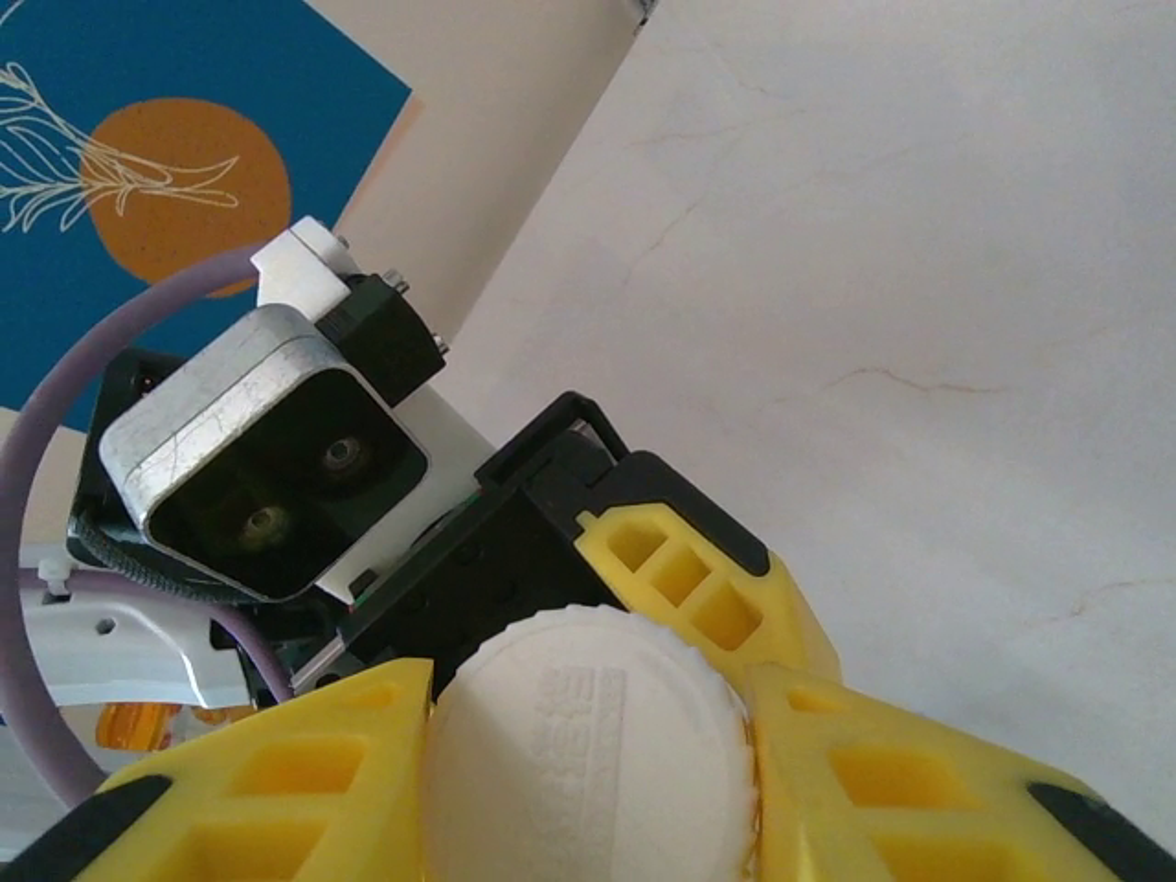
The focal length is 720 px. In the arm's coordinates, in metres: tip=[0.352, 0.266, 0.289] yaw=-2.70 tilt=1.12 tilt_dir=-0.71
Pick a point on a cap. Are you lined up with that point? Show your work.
Cap: at (592, 772)
Going straight down, the gripper lands at: (594, 698)
Error right in the image: about 0.008 m
Error up in the image: about -0.011 m
Image right, in the arm's axes = (cos(yaw), sin(yaw)) = (cos(-2.70), sin(-2.70)) = (-0.904, -0.427)
Image up, in the arm's axes = (-sin(yaw), cos(yaw)) = (0.427, -0.904)
Move = error right * image right + error up * image up = 0.008 * (-0.904, -0.427) + (-0.011) * (0.427, -0.904) = (-0.012, 0.007) m
New position = tip + move = (0.352, 0.266) + (-0.012, 0.007) = (0.340, 0.273) m
Distance to move = sqrt((-0.012)^2 + 0.007^2) = 0.014 m
Lined up (within 0.02 m)? 0.014 < 0.02, so yes
